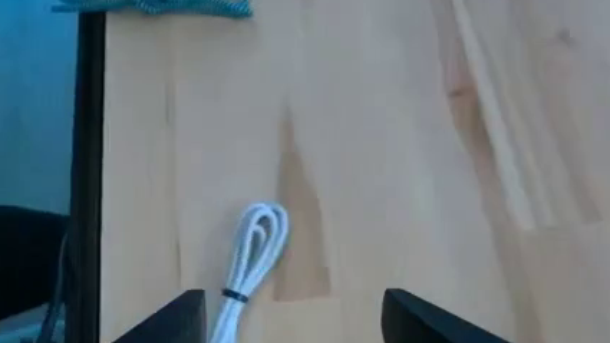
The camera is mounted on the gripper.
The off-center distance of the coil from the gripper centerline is 0.7 inches to the left.
